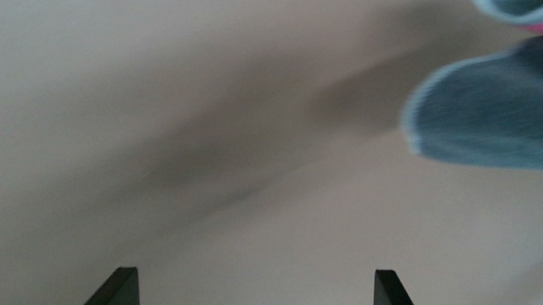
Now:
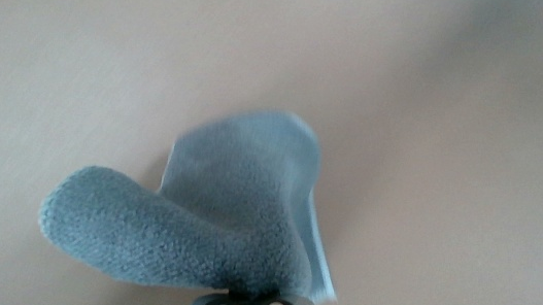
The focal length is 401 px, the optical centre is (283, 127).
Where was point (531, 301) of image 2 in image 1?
[477, 239]
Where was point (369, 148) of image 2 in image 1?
[387, 45]
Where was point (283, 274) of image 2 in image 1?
moved
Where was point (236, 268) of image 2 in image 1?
moved
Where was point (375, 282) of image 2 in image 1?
[346, 172]
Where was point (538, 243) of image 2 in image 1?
[506, 193]
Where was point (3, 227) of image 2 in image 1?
out of view
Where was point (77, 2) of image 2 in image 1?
out of view
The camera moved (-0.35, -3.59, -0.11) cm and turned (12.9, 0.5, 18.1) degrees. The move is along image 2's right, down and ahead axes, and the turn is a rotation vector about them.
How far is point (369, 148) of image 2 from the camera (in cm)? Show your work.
Match in image 1: (387, 45)
Lens distortion: small
With the camera's turn undone = (387, 45) rotated by (-12.9, -0.5, -18.1) degrees = (365, 108)
Parallax in y = 108 − 148 = -40 px
Pixels from centre = 108 − 127 = -19 px
Depth = (focal length × move down − pixels from centre × move ahead) ÷ parallax = (401 × (-3.59) − (-19) × (-0.11)) ÷ (-40) = (-1439.59 − 2.09) ÷ (-40) = -1441.68 ÷ (-40) = 36.0 cm
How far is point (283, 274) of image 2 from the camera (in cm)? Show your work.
Match in image 1: it moved, so can't triangulate
Estimated depth ≈ 13.1 cm
